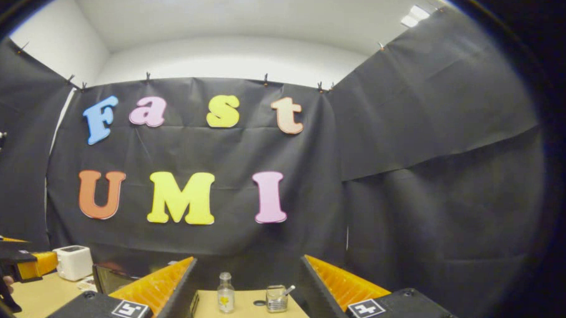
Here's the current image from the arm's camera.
So which is further, the surface at (400, 202) or the oven seen at (113, 278)?
Answer:
surface at (400, 202)
For my depth test, please say which of the surface at (117, 184) and the small bottle seen at (223, 293) is the farther object.
Answer:
surface at (117, 184)
What's the camera's distance to the surface at (208, 274) in mm? Digits only.
Answer:
788
From the camera's point of view, is the surface at (84, 140) or the surface at (186, 41) farther away?
Answer:
surface at (186, 41)
Depth of the surface at (109, 209) from the viewer in mm? Digits only.
Answer:
719
